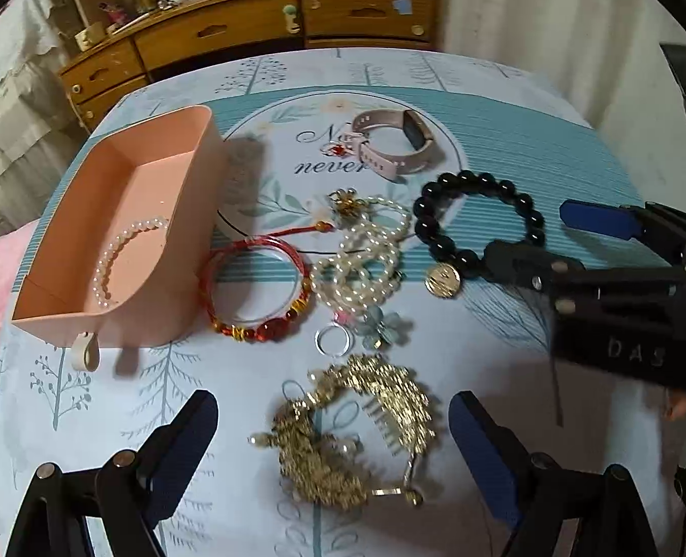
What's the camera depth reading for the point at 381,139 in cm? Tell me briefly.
23.0 cm, roughly.

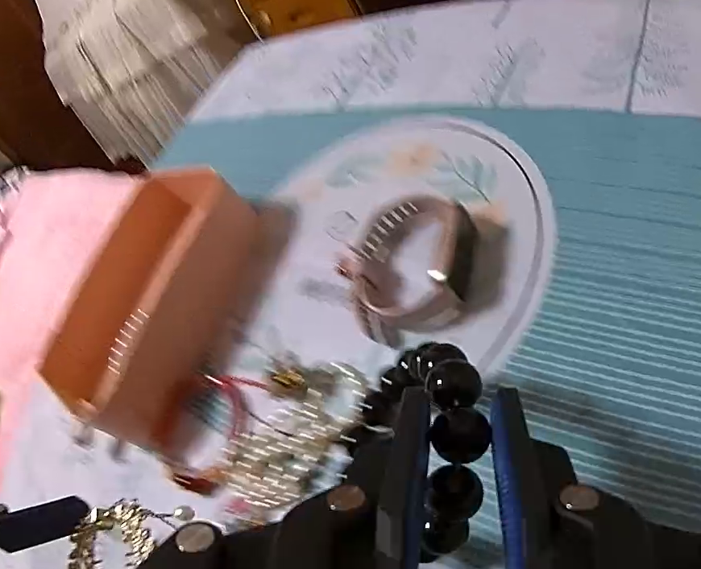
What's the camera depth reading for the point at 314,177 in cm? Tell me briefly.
31.7 cm, roughly.

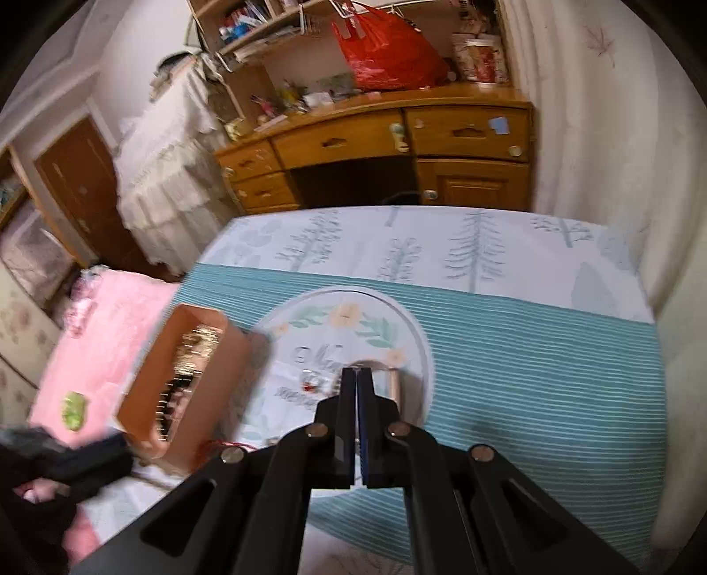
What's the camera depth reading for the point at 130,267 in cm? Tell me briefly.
235.5 cm, roughly.

